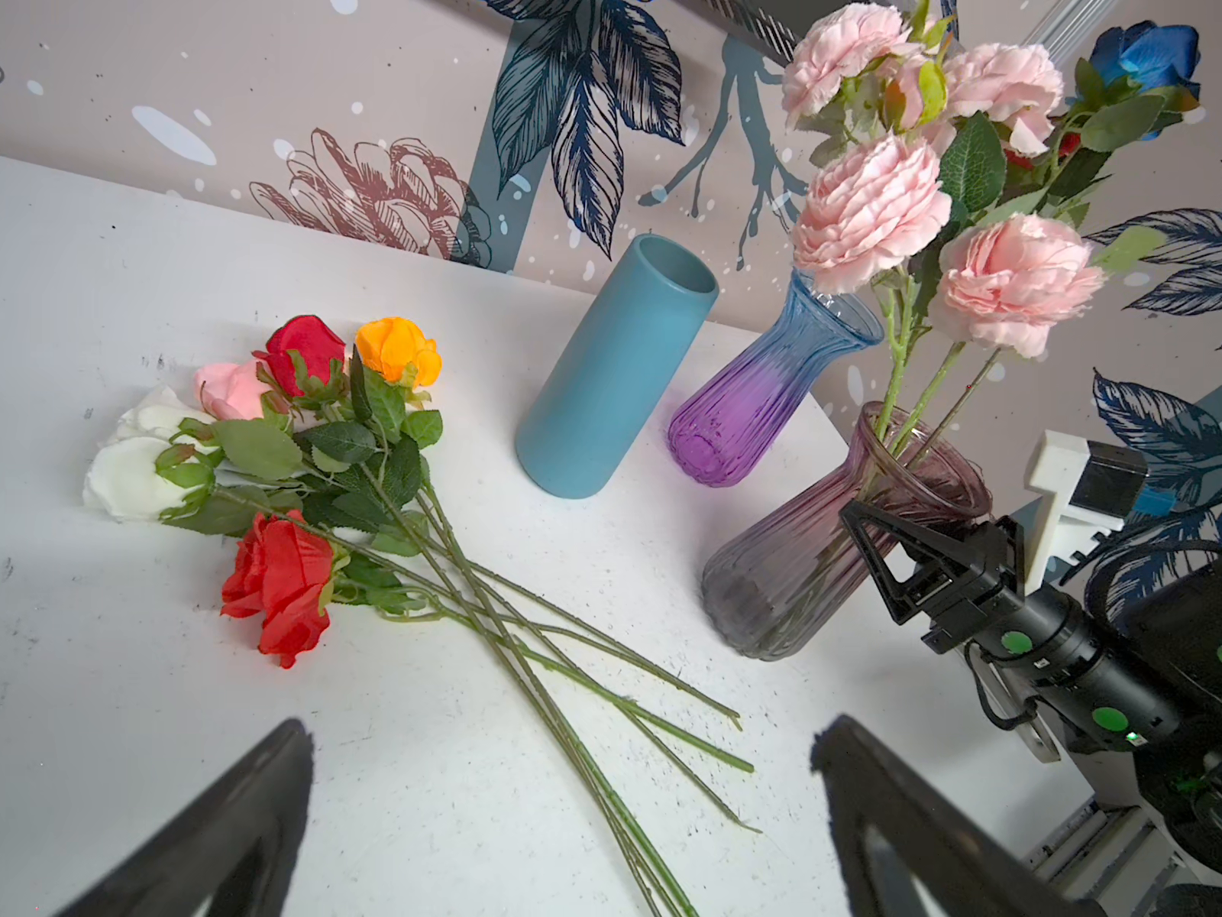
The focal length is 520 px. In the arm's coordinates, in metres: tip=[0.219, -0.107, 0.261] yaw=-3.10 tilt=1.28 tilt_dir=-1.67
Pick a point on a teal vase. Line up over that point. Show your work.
Teal vase: pixel (615, 373)
Where the gripper would land: (348, 908)
Gap right in the picture ≈ 0.096 m
Gap up in the picture ≈ 0.281 m
Picture right, in the arm's axes = (cos(yaw), sin(yaw)) = (cos(-3.10), sin(-3.10)) = (-0.999, -0.042)
Picture up, in the arm's axes = (-sin(yaw), cos(yaw)) = (0.042, -0.999)
Move = gap right · picture right + gap up · picture up = 0.096 · (-0.999, -0.042) + 0.281 · (0.042, -0.999) = (-0.084, -0.285) m
Goal = tip + move = (0.219, -0.107) + (-0.084, -0.285) = (0.135, -0.392) m
Length of the move = √((-0.084)² + (-0.285)²) = 0.297 m
Lined up already (within 0.02 m)? 0.297 ≥ 0.02, so no
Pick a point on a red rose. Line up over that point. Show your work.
Red rose: pixel (279, 579)
Where the gripper would land: (348, 908)
Gap right in the picture ≈ -0.078 m
Gap up in the picture ≈ 0.123 m
Picture right, in the arm's axes = (cos(yaw), sin(yaw)) = (cos(-3.10), sin(-3.10)) = (-0.999, -0.042)
Picture up, in the arm's axes = (-sin(yaw), cos(yaw)) = (0.042, -0.999)
Move = gap right · picture right + gap up · picture up = -0.078 · (-0.999, -0.042) + 0.123 · (0.042, -0.999) = (0.083, -0.120) m
Goal = tip + move = (0.219, -0.107) + (0.083, -0.120) = (0.302, -0.227) m
Length of the move = √(0.083² + (-0.120)²) = 0.146 m
Lined up already (within 0.02 m)? 0.146 ≥ 0.02, so no
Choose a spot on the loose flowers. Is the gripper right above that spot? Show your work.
Loose flowers: pixel (309, 476)
Where the gripper would land: (348, 908)
Gap right in the picture ≈ -0.088 m
Gap up in the picture ≈ 0.212 m
Picture right, in the arm's axes = (cos(yaw), sin(yaw)) = (cos(-3.10), sin(-3.10)) = (-0.999, -0.042)
Picture up, in the arm's axes = (-sin(yaw), cos(yaw)) = (0.042, -0.999)
Move = gap right · picture right + gap up · picture up = -0.088 · (-0.999, -0.042) + 0.212 · (0.042, -0.999) = (0.097, -0.208) m
Goal = tip + move = (0.219, -0.107) + (0.097, -0.208) = (0.316, -0.315) m
Length of the move = √(0.097² + (-0.208)²) = 0.230 m
Lined up (within 0.02 m)? 0.230 ≥ 0.02, so no
